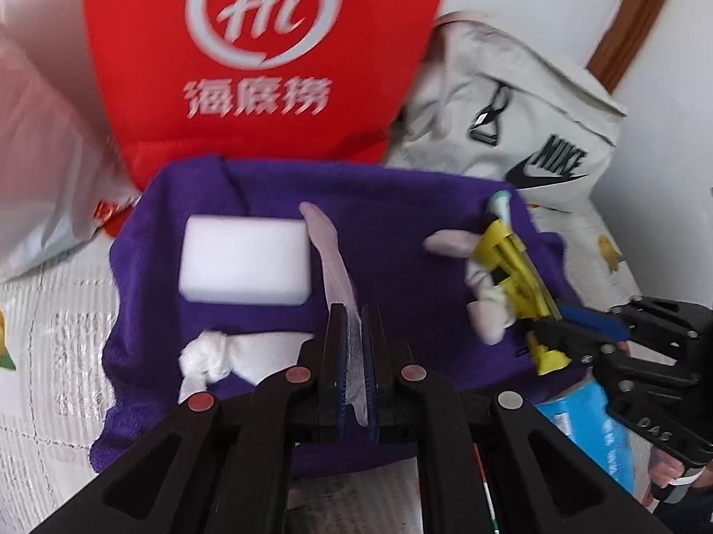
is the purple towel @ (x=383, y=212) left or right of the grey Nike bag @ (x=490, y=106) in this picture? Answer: left
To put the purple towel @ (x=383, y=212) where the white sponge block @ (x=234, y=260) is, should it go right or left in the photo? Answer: left
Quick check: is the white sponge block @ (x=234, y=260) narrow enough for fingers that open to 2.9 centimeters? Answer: no
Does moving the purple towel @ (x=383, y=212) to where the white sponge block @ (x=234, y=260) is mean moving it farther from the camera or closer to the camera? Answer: closer
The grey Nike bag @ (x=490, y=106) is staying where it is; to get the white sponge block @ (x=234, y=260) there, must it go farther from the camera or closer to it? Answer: farther
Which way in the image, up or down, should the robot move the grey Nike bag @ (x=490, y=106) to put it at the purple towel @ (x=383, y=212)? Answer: down
